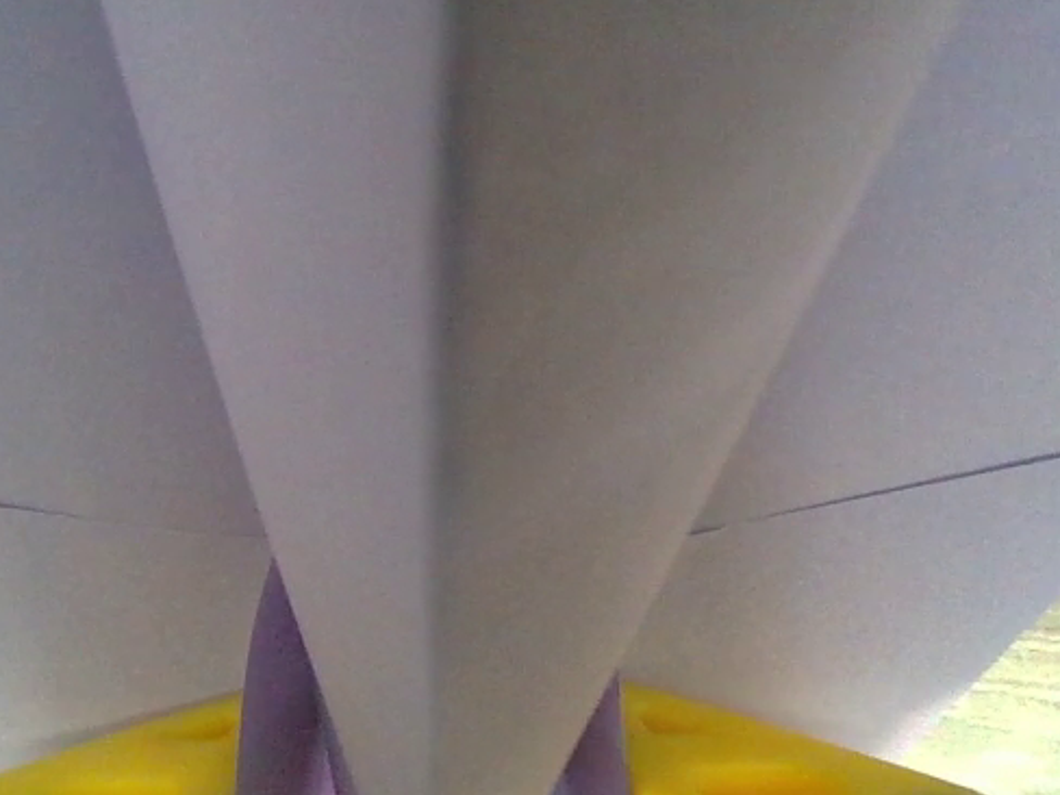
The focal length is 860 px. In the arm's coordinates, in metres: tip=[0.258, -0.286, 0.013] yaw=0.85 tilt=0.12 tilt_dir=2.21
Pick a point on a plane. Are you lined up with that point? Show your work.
Plane: at (452, 318)
Where the gripper would land: (431, 726)
Offset right in the image ≈ 0.001 m
Offset up in the image ≈ 0.050 m
Image right, in the arm's axes = (cos(yaw), sin(yaw)) = (cos(0.85), sin(0.85)) = (0.660, 0.751)
Image up, in the arm's axes = (-sin(yaw), cos(yaw)) = (-0.751, 0.660)
Move = offset right × image right + offset up × image up = 0.001 × (0.660, 0.751) + 0.050 × (-0.751, 0.660) = (-0.037, 0.034) m
Target = tip + move = (0.258, -0.286) + (-0.037, 0.034) = (0.221, -0.252) m
Distance to move = √((-0.037)² + 0.034²) = 0.050 m
Lined up (within 0.02 m)? 0.050 ≥ 0.02, so no
